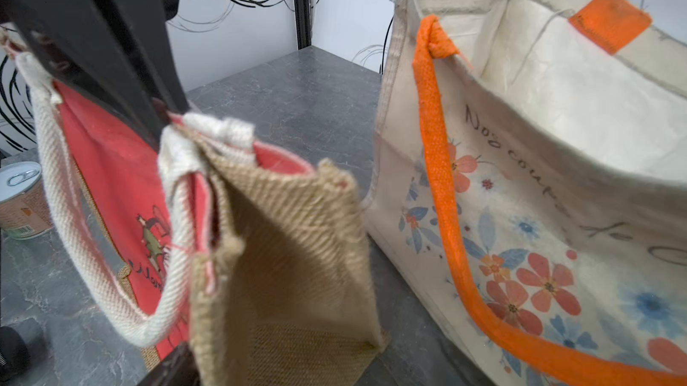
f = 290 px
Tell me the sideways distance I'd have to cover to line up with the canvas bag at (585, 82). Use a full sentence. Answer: The arm's lateral step to align the jaws with the canvas bag at (585, 82) is 20.2 cm right.
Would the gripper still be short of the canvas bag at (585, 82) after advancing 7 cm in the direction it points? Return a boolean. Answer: true
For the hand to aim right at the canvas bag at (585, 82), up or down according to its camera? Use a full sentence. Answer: In image space, the end effector points at the canvas bag at (585, 82) after moving up.
